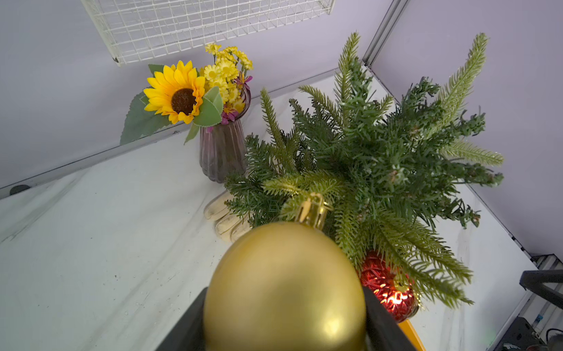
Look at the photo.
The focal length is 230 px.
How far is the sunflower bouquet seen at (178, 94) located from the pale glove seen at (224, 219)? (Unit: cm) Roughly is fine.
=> 25
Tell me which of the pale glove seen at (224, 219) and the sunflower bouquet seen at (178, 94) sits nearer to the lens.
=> sunflower bouquet
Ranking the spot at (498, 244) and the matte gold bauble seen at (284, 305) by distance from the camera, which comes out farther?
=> spot at (498, 244)
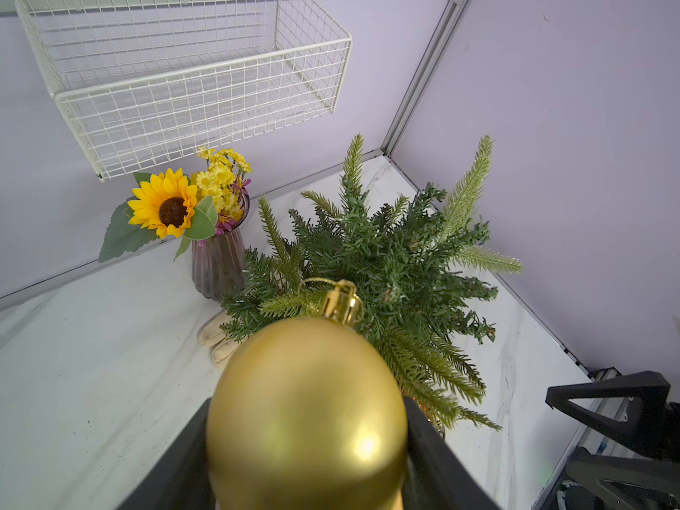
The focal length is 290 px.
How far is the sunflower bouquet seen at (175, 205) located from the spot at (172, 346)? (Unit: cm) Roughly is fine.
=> 26
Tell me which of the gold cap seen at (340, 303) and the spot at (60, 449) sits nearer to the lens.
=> gold cap seen at (340, 303)
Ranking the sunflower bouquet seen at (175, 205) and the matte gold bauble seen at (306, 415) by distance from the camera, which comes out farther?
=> sunflower bouquet
